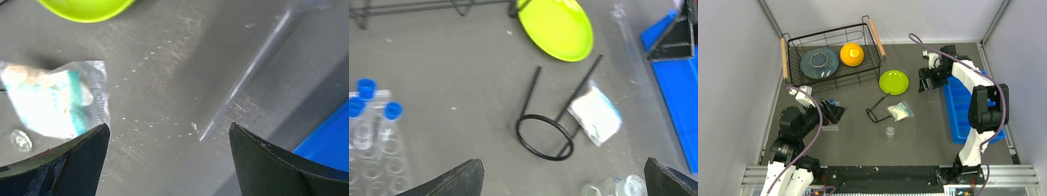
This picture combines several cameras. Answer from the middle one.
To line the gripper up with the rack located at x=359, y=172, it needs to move 0.188 m to the left.
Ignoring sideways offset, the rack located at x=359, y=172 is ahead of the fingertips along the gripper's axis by 0.055 m.
